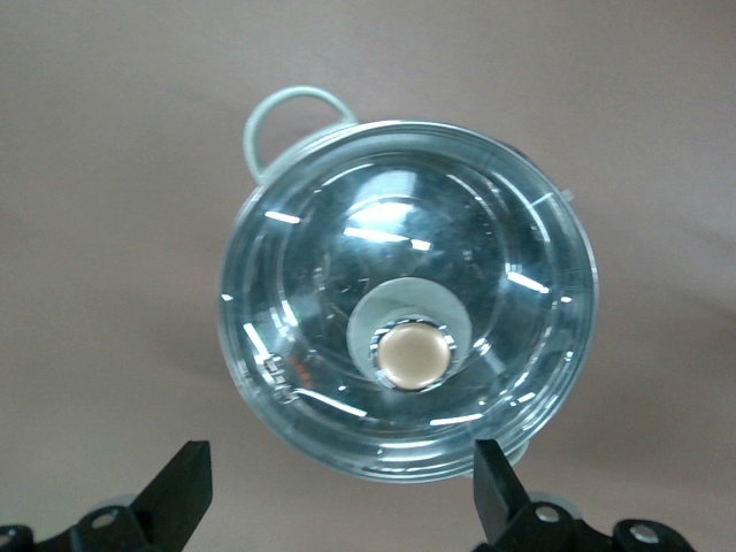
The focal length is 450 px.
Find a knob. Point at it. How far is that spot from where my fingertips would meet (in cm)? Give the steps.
Where the fingertips would meet: at (343, 449), depth ≈ 16.4 cm
Knob: at (412, 354), depth ≈ 23.3 cm
Ahead = object depth − fingertip depth = 23.3 − 16.4 = 6.9 cm
Right of the fingertips ≈ 3.2 cm
Down from the fingertips ≈ -2.4 cm
Straight-line distance = √(ahead² + right² + down²) = √(6.9² + 3.2² + (-2.4)²) = 8.0 cm
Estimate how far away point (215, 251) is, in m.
0.408
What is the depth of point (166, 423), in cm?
45.2
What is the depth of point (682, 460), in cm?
48.3
